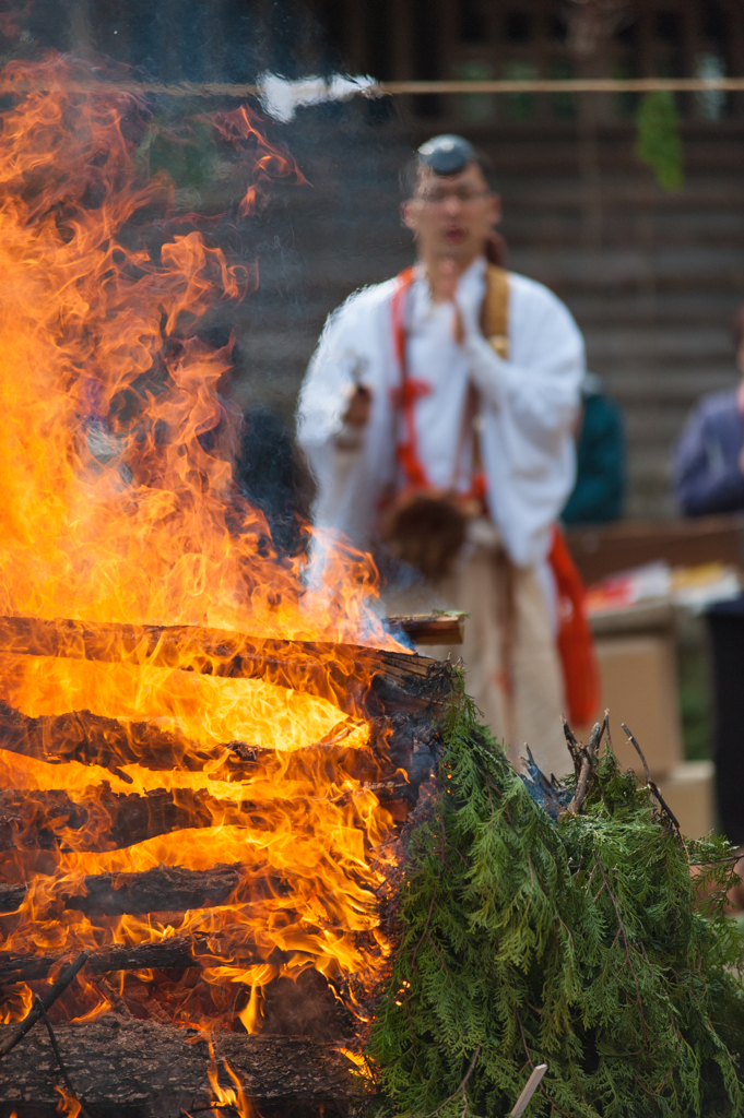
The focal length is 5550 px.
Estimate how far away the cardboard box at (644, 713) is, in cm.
1142.8
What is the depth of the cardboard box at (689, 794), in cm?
1138.9
